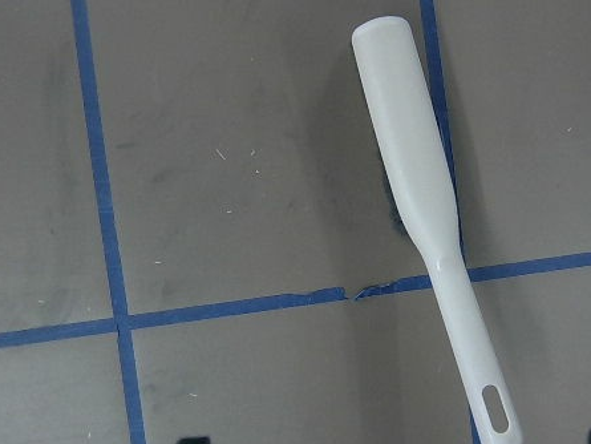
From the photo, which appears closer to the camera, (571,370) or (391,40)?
(391,40)

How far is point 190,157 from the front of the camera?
0.427 meters

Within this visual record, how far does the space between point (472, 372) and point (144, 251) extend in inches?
9.02

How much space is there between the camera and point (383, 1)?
424 mm

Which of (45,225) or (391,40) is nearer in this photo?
(391,40)

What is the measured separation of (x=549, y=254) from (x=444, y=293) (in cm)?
11.3

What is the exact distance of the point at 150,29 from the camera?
0.424 meters

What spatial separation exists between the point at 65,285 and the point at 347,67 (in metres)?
0.241

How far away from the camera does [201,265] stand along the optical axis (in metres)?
0.429

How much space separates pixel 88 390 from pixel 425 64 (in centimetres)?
32.2

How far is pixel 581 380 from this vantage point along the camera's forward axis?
1.421ft

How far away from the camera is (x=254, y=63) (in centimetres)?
42.5

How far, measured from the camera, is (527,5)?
42.4cm

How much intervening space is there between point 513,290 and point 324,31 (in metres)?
0.226

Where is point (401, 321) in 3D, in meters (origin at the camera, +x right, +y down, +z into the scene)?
(0.075, 0.070, 0.431)

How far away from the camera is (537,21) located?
16.71 inches

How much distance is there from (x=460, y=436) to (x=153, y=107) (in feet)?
1.034

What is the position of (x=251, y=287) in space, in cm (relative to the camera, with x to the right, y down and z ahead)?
(-3.0, 4.5, 43.0)

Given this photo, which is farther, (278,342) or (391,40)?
(278,342)

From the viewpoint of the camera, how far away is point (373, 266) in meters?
0.430

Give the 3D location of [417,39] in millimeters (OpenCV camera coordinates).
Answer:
(85, -127, 425)
